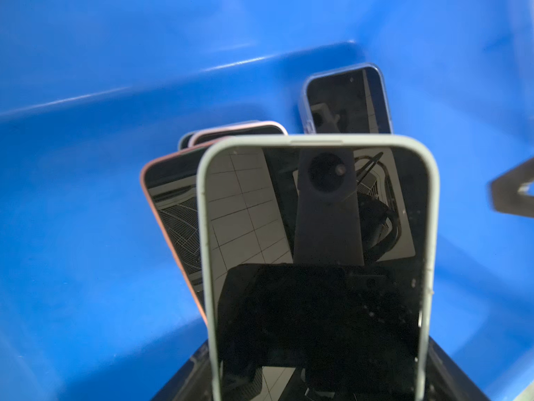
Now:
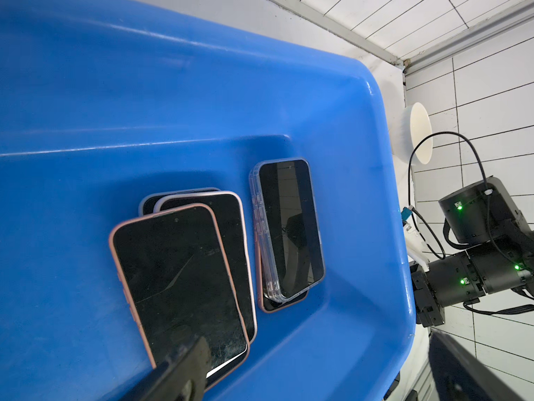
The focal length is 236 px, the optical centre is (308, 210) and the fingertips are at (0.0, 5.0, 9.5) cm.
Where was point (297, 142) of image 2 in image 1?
[367, 46]
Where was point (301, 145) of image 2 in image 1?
[371, 47]
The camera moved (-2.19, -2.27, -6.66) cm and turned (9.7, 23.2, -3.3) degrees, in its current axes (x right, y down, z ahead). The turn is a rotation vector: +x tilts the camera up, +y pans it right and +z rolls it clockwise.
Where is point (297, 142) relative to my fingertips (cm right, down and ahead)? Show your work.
Match in image 1: (367, 46)
Lens distortion: small
With the camera's turn undone = (367, 46) rotated by (-9.7, -23.2, 3.3) degrees = (276, 103)
Disparity in y = 103 - 142 = -39 px
Pixels from centre = 103 - 210 = -107 px
Depth = (focal length × move down - pixels from centre × move ahead) / disparity = (236 × (-2.27) - (-107) × (-6.66)) / (-39) = (-535.72 - 712.62) / (-39) = -1248.34 / (-39) = 32.0 cm
Right of the camera ≈ -1.5 cm
Down from the camera ≈ -8.7 cm
Offset = (right, down, depth) - fingertips = (-1.5, -8.7, 32.0) - (0.0, 5.0, 9.5) = (-1.5, -13.7, 22.5) cm
Between the fingers? no
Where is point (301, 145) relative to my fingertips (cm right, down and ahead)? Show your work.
Match in image 1: (371, 47)
Lens distortion: small
With the camera's turn undone = (371, 47) rotated by (-9.7, -23.2, 3.3) degrees = (279, 105)
Disparity in y = 105 - 145 = -40 px
Pixels from centre = 105 - 210 = -105 px
Depth = (focal length × move down - pixels from centre × move ahead) / disparity = (236 × (-2.27) - (-105) × (-6.66)) / (-40) = (-535.72 - 699.3) / (-40) = -1235.02 / (-40) = 30.9 cm
Right of the camera ≈ -1.0 cm
Down from the camera ≈ -7.9 cm
Offset = (right, down, depth) - fingertips = (-1.0, -7.9, 30.9) - (0.0, 5.0, 9.5) = (-1.0, -12.9, 21.4) cm
Between the fingers? no
